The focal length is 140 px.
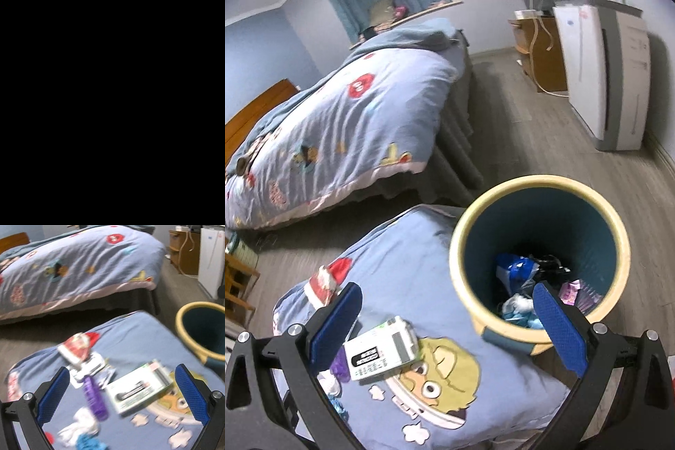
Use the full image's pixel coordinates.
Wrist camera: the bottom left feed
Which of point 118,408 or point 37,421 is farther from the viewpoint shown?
point 118,408

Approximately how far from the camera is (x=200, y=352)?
0.898 ft

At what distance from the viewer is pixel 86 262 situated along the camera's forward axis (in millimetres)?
518

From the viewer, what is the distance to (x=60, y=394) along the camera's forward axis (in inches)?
3.64

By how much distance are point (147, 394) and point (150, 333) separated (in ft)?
0.62

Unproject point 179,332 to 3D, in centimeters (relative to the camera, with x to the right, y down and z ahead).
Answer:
(17.7, -1.2, 33.1)

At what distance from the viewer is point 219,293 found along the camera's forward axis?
0.446ft

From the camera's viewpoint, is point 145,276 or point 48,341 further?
point 48,341

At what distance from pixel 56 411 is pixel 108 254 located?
54.6 cm

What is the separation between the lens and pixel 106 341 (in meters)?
0.39

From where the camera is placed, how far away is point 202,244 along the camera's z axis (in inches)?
28.67

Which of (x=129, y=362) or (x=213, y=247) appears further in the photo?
(x=213, y=247)

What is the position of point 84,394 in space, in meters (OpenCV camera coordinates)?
(-0.065, 0.131, 0.290)

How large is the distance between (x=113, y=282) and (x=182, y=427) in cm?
47.8

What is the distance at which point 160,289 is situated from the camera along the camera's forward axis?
1047 mm

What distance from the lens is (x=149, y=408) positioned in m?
0.24

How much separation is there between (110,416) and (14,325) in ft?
3.97
